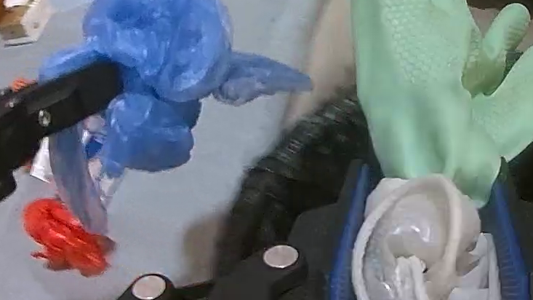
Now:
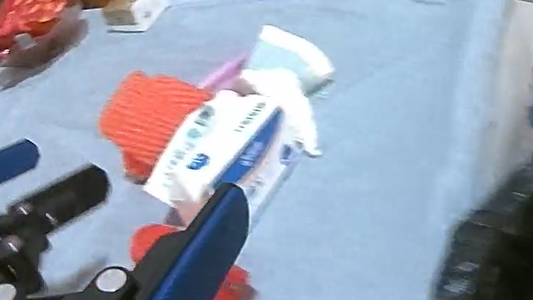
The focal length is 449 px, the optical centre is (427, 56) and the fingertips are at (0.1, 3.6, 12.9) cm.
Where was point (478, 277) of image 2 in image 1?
[258, 210]
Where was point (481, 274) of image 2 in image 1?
[261, 208]
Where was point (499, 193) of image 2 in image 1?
[281, 142]
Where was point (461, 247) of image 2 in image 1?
[247, 189]
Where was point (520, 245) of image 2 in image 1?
[299, 186]
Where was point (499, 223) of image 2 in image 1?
[278, 168]
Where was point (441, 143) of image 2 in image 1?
[249, 108]
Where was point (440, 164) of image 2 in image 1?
[247, 125]
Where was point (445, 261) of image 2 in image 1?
[236, 200]
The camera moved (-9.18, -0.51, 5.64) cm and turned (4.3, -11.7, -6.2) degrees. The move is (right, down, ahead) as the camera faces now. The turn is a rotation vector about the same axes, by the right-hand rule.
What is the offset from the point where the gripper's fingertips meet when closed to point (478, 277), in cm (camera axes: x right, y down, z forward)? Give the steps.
Same point in image 1: (258, 210)
Lens distortion: too large to triangulate
Depth by eye ~ 21.1 cm
Right of the camera ~ 2.6 cm
Down from the camera ~ 11.4 cm
From the fingertips = (right, down, depth) - fingertips = (2.6, 11.4, 21.1) - (0.1, 3.6, 12.9) = (2.5, 7.8, 8.2) cm
Between the fingers? no
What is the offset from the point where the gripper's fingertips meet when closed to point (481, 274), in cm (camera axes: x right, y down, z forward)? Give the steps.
Same point in image 1: (261, 208)
Lens distortion: too large to triangulate
Depth by eye ~ 21.4 cm
Right of the camera ~ 2.8 cm
Down from the camera ~ 11.4 cm
From the fingertips = (right, down, depth) - fingertips = (2.8, 11.4, 21.4) - (0.1, 3.6, 12.9) = (2.7, 7.8, 8.5) cm
Between the fingers? no
